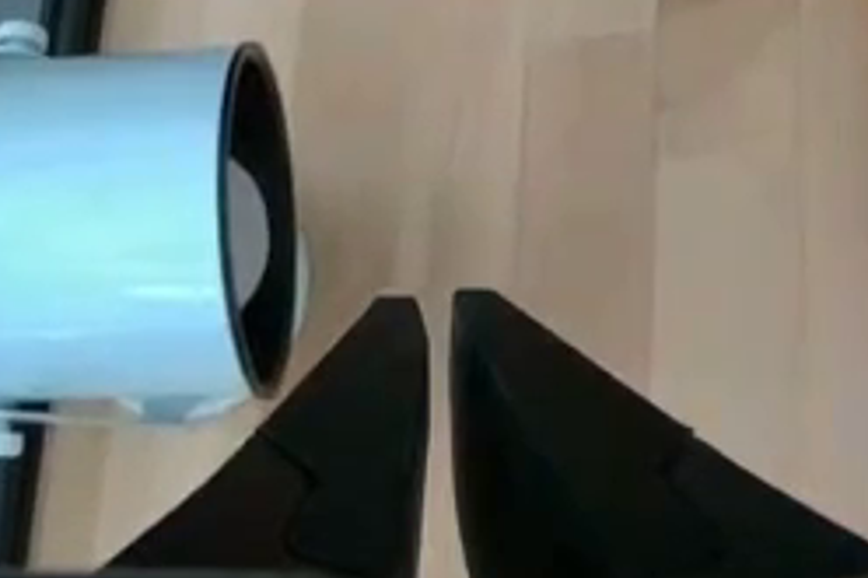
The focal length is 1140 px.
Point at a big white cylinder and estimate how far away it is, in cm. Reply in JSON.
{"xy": [8, 243], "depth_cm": 30.2}
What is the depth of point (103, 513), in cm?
43.7
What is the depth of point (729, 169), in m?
0.377
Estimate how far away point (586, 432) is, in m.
0.075
